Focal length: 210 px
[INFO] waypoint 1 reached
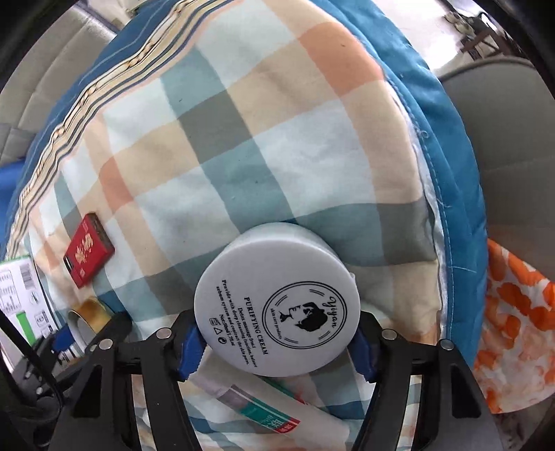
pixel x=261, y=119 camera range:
10.0cm
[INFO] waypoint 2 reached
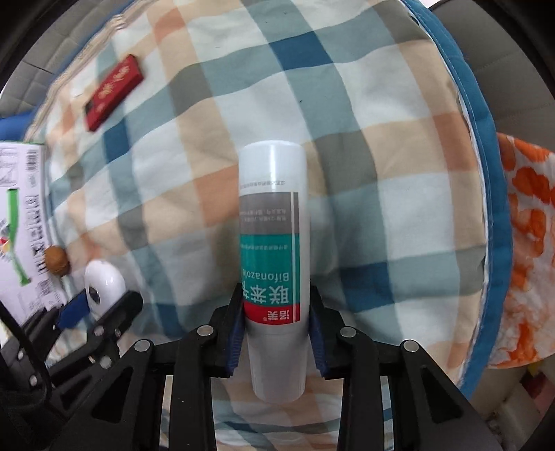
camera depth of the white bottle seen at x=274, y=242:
8.6cm
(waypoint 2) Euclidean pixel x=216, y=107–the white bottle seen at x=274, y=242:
9.2cm
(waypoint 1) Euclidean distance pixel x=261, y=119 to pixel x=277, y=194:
4.2cm
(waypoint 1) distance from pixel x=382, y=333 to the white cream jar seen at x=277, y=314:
4.6cm
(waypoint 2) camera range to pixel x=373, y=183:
10.6cm
